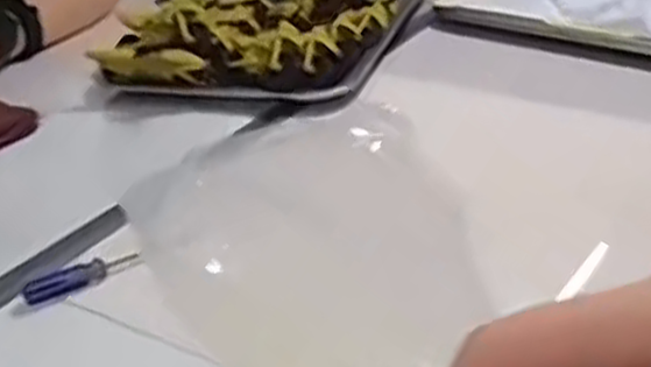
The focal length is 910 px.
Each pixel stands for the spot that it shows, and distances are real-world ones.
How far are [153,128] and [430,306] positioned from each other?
540mm

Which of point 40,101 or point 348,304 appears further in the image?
point 40,101

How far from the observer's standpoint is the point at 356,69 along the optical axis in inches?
32.84

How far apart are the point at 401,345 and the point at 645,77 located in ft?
1.894

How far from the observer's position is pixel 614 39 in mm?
826

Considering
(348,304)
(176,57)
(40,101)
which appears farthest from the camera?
(40,101)

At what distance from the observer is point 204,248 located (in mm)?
330

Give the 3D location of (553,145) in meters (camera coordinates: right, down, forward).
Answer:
(0.178, -0.030, 0.699)

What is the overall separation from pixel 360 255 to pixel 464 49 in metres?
0.628

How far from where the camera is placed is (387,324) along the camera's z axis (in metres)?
0.327

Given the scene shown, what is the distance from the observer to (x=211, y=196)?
1.088 ft

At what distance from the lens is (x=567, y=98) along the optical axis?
88.3cm

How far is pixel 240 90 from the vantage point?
801 mm

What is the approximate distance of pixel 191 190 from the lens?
0.332 m

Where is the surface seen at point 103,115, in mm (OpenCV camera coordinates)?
(-198, -60, 826)

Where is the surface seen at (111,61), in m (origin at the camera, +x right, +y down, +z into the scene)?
(-0.188, -0.107, 0.816)

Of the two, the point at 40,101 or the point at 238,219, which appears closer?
the point at 238,219

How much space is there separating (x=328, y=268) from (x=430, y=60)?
649mm

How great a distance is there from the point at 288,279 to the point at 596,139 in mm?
436

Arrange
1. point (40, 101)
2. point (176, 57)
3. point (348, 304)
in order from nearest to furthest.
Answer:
1. point (348, 304)
2. point (176, 57)
3. point (40, 101)

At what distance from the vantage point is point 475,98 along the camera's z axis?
0.732 meters

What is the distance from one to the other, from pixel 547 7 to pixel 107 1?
471 mm

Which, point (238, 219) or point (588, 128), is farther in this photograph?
point (588, 128)
